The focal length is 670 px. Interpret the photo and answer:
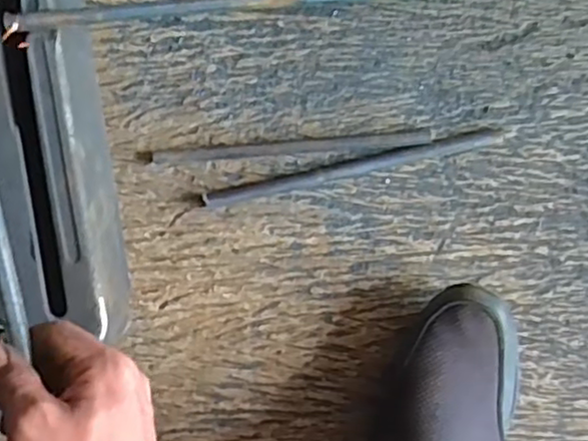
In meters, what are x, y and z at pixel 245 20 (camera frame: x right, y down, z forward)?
(-0.039, -0.161, 0.542)

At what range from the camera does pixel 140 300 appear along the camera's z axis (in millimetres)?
540

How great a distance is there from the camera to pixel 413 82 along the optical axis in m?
0.55

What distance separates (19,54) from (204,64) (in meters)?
0.14

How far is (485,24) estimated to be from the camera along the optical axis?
552 millimetres

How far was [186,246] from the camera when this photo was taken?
54.2 cm

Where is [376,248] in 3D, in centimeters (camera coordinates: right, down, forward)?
(6.7, 2.3, 55.1)

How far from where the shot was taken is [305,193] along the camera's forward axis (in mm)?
546

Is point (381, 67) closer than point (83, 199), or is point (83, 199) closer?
point (83, 199)

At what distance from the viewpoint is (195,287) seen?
0.54 m

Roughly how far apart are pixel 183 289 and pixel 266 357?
87 millimetres

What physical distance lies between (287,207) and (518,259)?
0.20 metres

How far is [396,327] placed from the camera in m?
0.55

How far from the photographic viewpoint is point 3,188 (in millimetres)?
461

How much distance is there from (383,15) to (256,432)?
35.5 cm

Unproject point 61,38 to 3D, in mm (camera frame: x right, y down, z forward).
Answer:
(-164, -128, 475)

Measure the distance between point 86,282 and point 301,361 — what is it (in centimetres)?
18.4

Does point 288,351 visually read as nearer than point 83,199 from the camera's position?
No

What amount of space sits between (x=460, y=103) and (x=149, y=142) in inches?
10.01

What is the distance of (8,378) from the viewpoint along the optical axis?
33.0cm

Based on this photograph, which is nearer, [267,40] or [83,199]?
[83,199]
